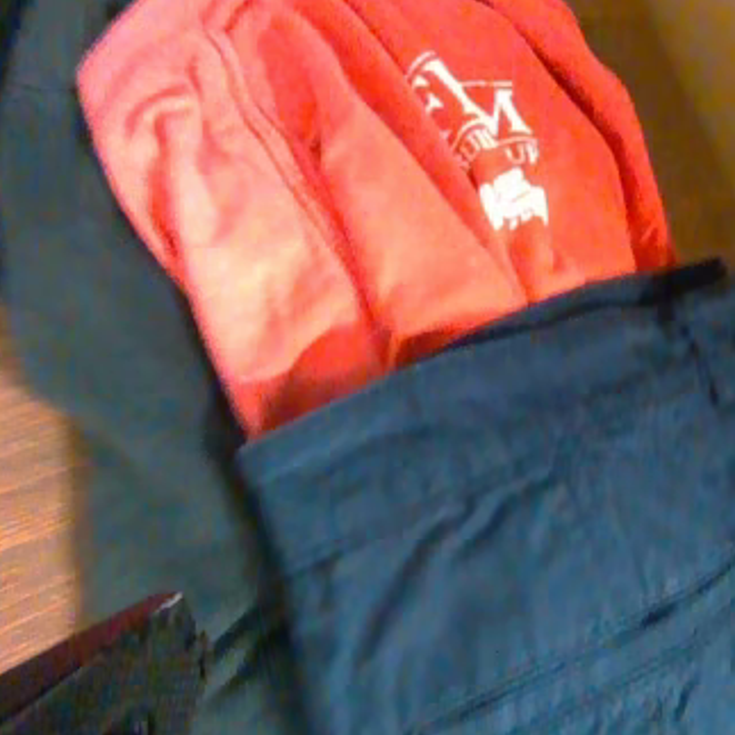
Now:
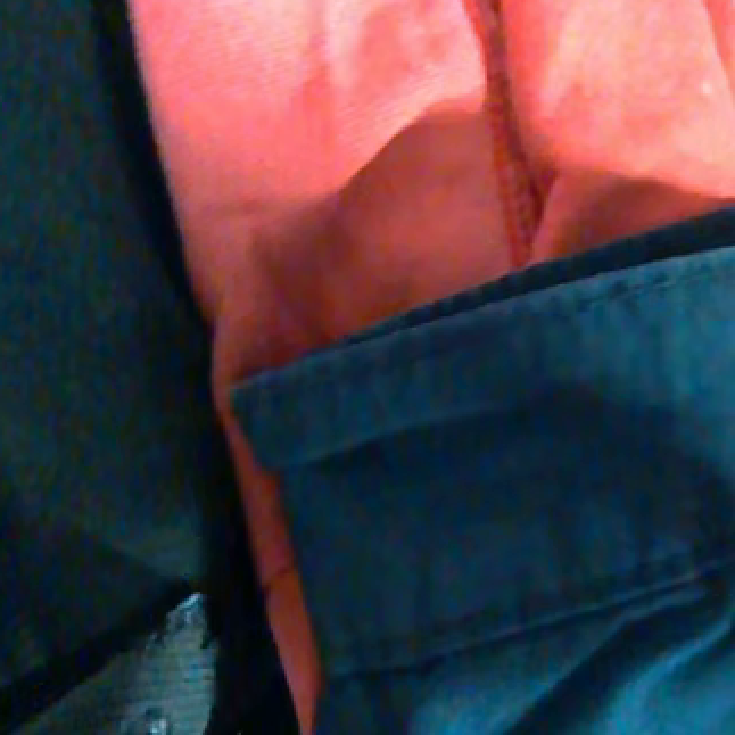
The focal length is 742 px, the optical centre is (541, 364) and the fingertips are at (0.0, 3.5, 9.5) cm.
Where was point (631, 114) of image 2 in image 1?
[432, 286]
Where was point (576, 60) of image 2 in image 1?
[395, 271]
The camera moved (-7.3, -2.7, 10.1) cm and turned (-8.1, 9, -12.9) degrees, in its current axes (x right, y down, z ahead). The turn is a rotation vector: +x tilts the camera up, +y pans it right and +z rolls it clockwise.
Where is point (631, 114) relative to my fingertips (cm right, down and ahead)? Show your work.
Same point in image 1: (432, 286)
Lens distortion: small
Corrected for the turn = (432, 286) rotated by (8.1, -9, 12.9) degrees = (339, 136)
Parallax in x = 339 − 631 = -292 px
Pixels from centre = 339 − 541 = -202 px
Depth = (focal length × move right − pixels from centre × move ahead) ÷ parallax = (742 × (-7.3) − (-202) × 10.1) ÷ (-292) = (-5416.6 − (-2040.2)) ÷ (-292) = -3376.4 ÷ (-292) = 11.6 cm
Right of the camera = (x − centre x) × depth ÷ focal length = (631 − 541) × 11.6 ÷ 742 = 1.4 cm
Down from the camera = (y − centre y) × depth ÷ focal length = (114 − 364) × 11.6 ÷ 742 = -3.9 cm
Offset = (right, down, depth) − fingertips = (1.4, -3.9, 11.6) − (0.0, 3.5, 9.5) = (1.4, -7.4, 2.1) cm
Would the fingertips close on that exact spot? no
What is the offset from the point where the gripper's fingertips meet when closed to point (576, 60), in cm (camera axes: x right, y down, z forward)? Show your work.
Same point in image 1: (395, 271)
Lens distortion: small
Corrected for the turn = (395, 271) rotated by (8.1, -9, 12.9) degrees = (302, 109)
Parallax in x = 302 − 576 = -274 px
Pixels from centre = 302 − 541 = -239 px
Depth = (focal length × move right − pixels from centre × move ahead) ÷ parallax = (742 × (-7.3) − (-239) × 10.1) ÷ (-274) = (-5416.6 − (-2413.9)) ÷ (-274) = -3002.7 ÷ (-274) = 11.0 cm
Right of the camera = (x − centre x) × depth ÷ focal length = (576 − 541) × 11.0 ÷ 742 = 0.5 cm
Down from the camera = (y − centre y) × depth ÷ focal length = (60 − 364) × 11.0 ÷ 742 = -4.5 cm
Offset = (right, down, depth) − fingertips = (0.5, -4.5, 11.0) − (0.0, 3.5, 9.5) = (0.5, -8.0, 1.5) cm
Would the fingertips close on that exact spot? no
